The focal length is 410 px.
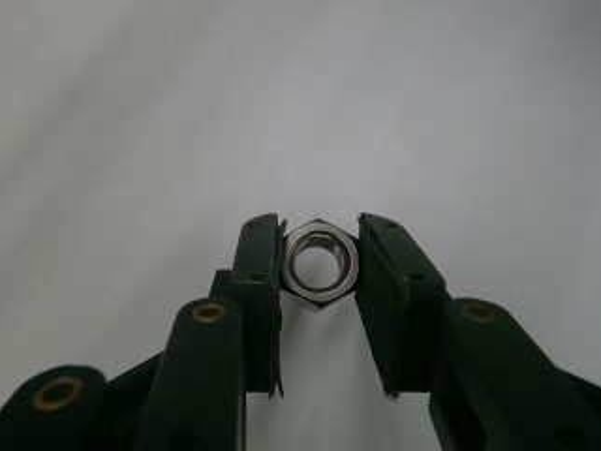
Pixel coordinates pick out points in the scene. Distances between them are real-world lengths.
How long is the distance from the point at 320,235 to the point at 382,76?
82mm

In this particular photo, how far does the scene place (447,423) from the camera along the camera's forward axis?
0.070 m

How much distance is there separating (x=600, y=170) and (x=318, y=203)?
3.74 inches

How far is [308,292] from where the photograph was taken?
0.297 ft

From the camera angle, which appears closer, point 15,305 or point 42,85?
point 15,305

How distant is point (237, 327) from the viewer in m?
0.067

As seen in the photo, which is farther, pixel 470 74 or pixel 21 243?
pixel 470 74

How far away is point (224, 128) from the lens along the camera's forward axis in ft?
0.464

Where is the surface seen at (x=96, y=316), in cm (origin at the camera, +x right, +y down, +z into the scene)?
(-6.1, 2.7, 11.9)

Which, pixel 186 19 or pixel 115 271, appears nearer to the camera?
pixel 115 271

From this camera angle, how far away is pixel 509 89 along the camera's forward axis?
15.0 centimetres

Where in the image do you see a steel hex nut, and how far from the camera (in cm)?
[320,264], 12.4 cm

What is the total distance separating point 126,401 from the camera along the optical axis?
0.063m

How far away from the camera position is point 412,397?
0.378 ft

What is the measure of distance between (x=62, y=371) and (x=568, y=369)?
129 mm

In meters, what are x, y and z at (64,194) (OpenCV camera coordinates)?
(-0.079, -0.010, 0.131)

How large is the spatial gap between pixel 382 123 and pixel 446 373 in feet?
0.309

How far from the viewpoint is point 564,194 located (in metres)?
0.138
